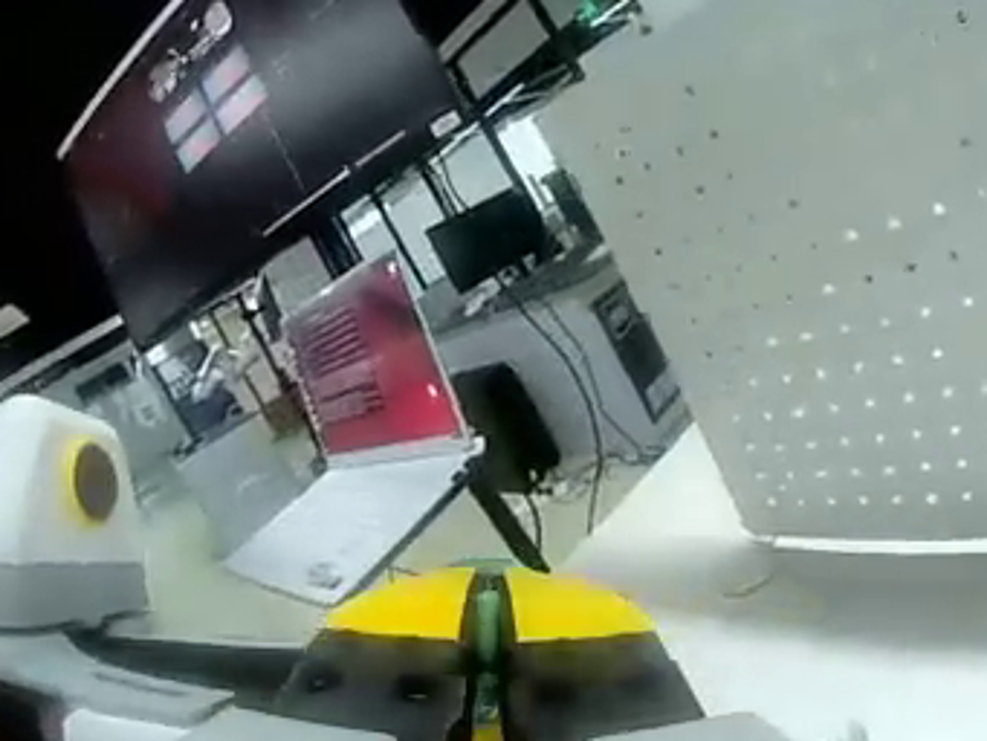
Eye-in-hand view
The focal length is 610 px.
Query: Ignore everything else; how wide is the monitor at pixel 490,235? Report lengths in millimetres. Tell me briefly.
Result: The monitor at pixel 490,235 measures 356 mm across.
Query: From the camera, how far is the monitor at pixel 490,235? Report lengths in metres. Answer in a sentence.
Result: From the viewpoint of this photo, the monitor at pixel 490,235 is 2.983 m away.
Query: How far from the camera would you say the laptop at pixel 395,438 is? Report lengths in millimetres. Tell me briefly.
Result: The depth of the laptop at pixel 395,438 is 759 mm.
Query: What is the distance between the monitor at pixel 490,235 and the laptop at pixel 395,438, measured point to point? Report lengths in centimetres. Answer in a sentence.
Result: Measured in 3D, the distance from the monitor at pixel 490,235 to the laptop at pixel 395,438 is 227.1 cm.
